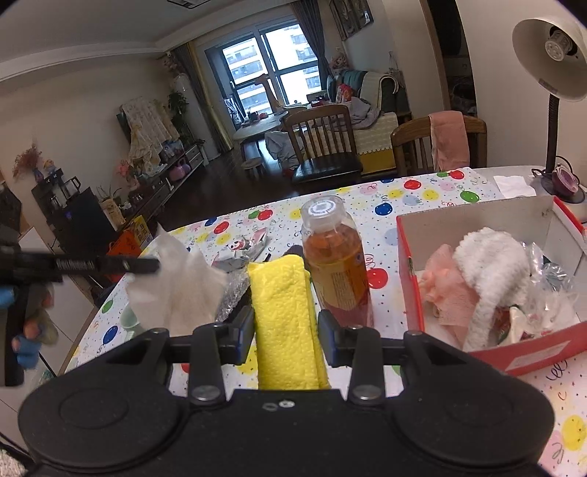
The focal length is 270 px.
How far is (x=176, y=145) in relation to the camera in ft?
12.229

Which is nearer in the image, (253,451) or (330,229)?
(253,451)

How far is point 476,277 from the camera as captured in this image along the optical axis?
21.8 cm

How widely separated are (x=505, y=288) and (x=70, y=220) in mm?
2572

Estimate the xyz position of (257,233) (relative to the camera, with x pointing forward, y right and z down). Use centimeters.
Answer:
(56.1, -6.4, -3.5)

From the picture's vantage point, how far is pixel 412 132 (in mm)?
885

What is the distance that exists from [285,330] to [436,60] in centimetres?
215.4

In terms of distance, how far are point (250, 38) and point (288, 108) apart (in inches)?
59.57

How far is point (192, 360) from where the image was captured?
73 mm

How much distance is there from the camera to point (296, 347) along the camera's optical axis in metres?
0.120

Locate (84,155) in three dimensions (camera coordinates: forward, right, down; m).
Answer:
(2.236, -2.217, -1.027)

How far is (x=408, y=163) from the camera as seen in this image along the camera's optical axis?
966mm

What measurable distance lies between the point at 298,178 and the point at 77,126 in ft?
8.565

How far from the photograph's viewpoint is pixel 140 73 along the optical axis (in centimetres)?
308.0

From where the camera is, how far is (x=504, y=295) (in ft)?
0.635

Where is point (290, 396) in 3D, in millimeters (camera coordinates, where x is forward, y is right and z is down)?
(61, 0, 36)

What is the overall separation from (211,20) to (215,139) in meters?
2.165

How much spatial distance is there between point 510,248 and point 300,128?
1.690 metres

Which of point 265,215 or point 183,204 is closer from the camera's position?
point 265,215

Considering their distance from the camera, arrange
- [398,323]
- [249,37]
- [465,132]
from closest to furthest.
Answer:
[398,323] → [465,132] → [249,37]

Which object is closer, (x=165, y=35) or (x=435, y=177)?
(x=435, y=177)

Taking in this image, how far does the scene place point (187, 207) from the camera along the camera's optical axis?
3076mm

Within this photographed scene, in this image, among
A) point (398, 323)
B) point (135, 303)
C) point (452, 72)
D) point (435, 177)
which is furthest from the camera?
point (452, 72)
